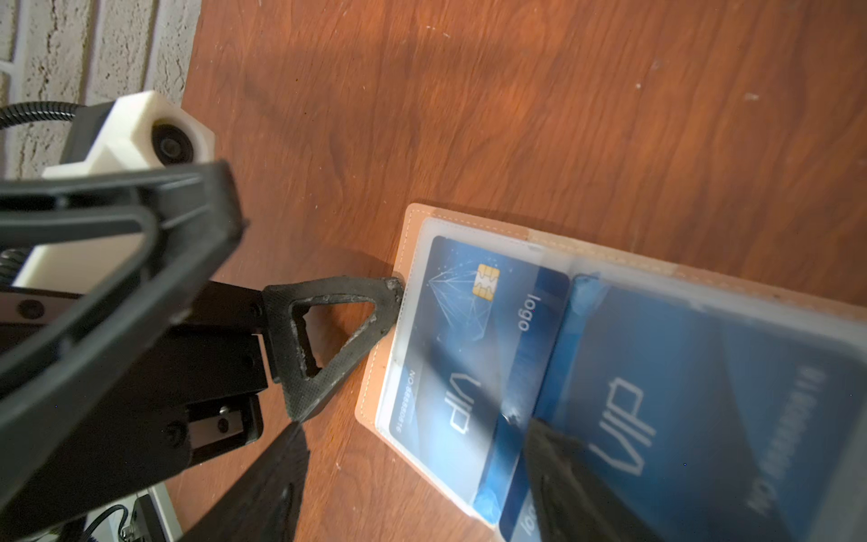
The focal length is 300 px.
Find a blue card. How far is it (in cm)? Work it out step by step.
Location: (492, 301)
Opposite edges: (437, 477), (504, 255)
Size in pixels = √((504 − 437)² + (477 − 255)²) = 232 px
Real size ≈ 8.9 cm
Depth = focal length × real size ÷ size in pixels = 300 × 8.9 ÷ 232 = 11.5 cm
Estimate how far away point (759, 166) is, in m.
0.080
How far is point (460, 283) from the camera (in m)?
0.124
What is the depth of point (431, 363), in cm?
13.0
